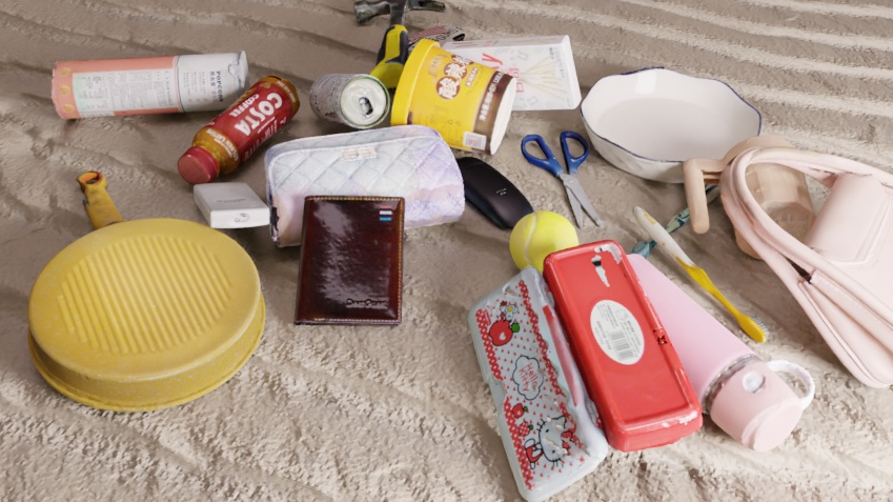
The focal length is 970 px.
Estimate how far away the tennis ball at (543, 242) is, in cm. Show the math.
Opposite edges: (513, 261), (570, 221)
True size ~ 6.6 cm
Size in the image = sqrt((570 - 513)**2 + (261 - 221)**2) = 70 px
Distance = focal length * true size / size in the image = 970 * 6.6 / 70 = 91.5 cm
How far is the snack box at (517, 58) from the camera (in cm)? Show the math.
Opposite edges: (442, 48), (570, 41)
True size ~ 15.0 cm
Size in the image = sqrt((570 - 442)**2 + (48 - 41)**2) = 128 px
Distance = focal length * true size / size in the image = 970 * 15.0 / 128 = 113.7 cm
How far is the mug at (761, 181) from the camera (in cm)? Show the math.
Opposite edges: (690, 221), (806, 180)
True size ~ 12.4 cm
Size in the image = sqrt((806 - 690)**2 + (221 - 180)**2) = 123 px
Distance = focal length * true size / size in the image = 970 * 12.4 / 123 = 97.8 cm
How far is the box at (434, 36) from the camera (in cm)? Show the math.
Opposite edges: (382, 82), (459, 28)
True size ~ 12.1 cm
Size in the image = sqrt((459 - 382)**2 + (82 - 28)**2) = 94 px
Distance = focal length * true size / size in the image = 970 * 12.1 / 94 = 124.9 cm
